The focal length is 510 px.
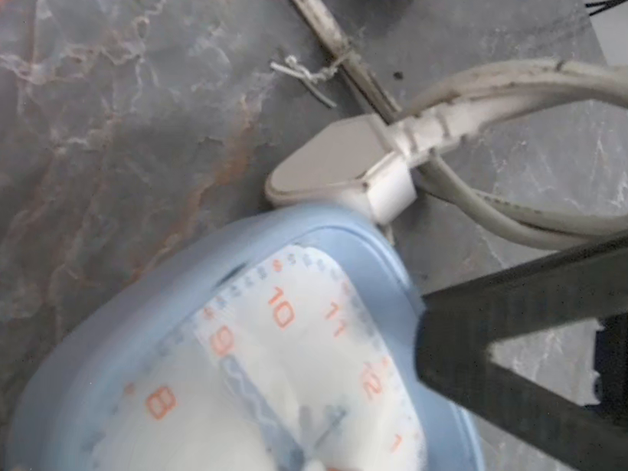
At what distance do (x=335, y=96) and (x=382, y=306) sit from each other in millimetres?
80

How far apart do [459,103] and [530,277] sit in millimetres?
46

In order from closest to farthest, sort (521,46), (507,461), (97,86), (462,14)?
(97,86)
(507,461)
(462,14)
(521,46)

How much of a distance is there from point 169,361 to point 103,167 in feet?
0.172

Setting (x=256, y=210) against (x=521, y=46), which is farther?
(x=521, y=46)

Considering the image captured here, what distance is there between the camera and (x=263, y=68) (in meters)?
0.152

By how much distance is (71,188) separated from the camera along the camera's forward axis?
109 mm

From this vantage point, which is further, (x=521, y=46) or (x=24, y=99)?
(x=521, y=46)

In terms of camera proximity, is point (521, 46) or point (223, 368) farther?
point (521, 46)

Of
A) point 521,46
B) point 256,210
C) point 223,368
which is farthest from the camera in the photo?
point 521,46

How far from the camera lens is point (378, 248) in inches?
4.45

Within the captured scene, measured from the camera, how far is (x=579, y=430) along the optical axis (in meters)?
0.105

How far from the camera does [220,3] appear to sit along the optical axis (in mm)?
145

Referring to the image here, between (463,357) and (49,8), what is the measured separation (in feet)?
0.384

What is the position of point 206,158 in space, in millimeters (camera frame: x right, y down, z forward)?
(-29, -19, 134)

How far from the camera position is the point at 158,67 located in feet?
0.423

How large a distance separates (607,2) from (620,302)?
34.8 centimetres

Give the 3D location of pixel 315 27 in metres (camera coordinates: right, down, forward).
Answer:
(-0.001, -0.063, 0.169)

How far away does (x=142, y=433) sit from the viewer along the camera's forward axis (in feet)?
0.260

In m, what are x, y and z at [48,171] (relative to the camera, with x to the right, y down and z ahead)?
(-0.058, -0.013, 0.106)

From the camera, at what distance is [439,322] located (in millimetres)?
115

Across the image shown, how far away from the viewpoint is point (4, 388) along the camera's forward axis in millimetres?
94
